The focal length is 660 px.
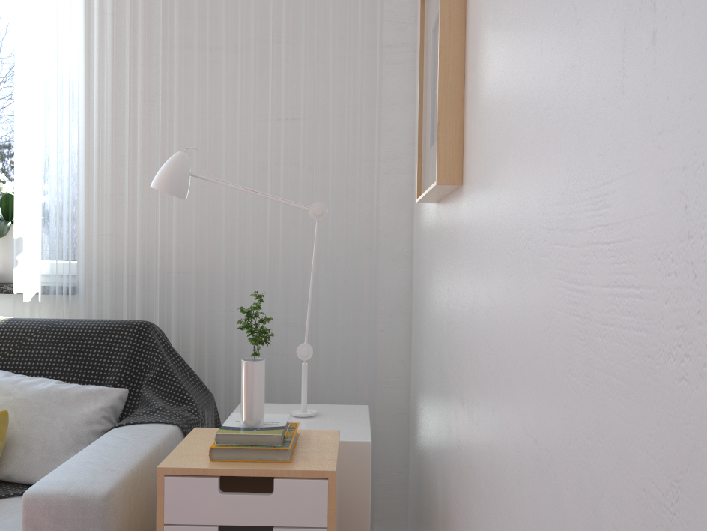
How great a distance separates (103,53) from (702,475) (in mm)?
2343

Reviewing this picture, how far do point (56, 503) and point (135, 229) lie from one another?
3.97ft

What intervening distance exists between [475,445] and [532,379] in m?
0.38

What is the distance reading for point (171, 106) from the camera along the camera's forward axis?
2.29 meters

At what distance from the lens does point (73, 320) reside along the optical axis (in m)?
2.09

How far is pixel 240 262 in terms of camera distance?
2.32m

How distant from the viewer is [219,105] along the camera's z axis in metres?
2.29

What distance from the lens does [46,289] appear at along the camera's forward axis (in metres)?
2.31

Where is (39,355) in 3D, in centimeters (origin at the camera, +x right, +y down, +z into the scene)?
(-96, 27, 201)

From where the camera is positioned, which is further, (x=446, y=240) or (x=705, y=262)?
(x=446, y=240)

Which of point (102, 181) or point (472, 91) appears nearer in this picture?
point (472, 91)

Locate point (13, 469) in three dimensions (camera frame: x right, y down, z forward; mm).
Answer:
(-856, 513, 1665)

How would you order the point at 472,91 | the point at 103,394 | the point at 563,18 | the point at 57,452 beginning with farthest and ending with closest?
the point at 103,394
the point at 57,452
the point at 472,91
the point at 563,18

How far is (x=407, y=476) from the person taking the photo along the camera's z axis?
2390 mm

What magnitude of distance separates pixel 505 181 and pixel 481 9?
14.7 inches

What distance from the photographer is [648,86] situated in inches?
18.0

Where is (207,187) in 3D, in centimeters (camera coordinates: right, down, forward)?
(-51, -27, 232)

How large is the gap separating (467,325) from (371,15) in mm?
1469

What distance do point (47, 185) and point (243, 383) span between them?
1339 mm

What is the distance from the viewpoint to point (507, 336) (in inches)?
34.2

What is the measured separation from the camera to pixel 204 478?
1.28 metres

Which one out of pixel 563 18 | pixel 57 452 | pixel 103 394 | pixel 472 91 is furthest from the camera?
pixel 103 394

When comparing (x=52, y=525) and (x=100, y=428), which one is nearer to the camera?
(x=52, y=525)
